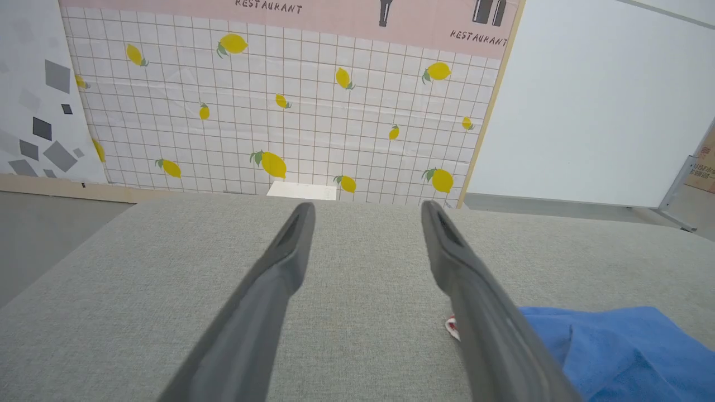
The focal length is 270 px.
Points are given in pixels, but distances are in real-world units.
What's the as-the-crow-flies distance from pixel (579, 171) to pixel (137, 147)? 1599 mm
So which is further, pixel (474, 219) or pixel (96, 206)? pixel (96, 206)
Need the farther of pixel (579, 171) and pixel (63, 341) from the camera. pixel (579, 171)
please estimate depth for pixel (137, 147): 820 mm
